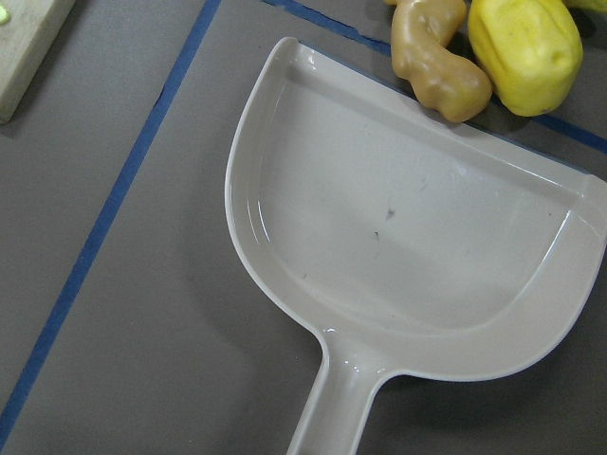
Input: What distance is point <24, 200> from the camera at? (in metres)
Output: 0.285 m
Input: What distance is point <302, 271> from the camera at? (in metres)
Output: 0.284 m
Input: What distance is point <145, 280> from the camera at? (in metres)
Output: 0.282 m
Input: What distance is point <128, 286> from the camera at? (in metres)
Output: 0.281 m
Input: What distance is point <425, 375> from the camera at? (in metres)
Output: 0.244 m
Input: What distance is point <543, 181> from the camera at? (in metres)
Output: 0.293 m
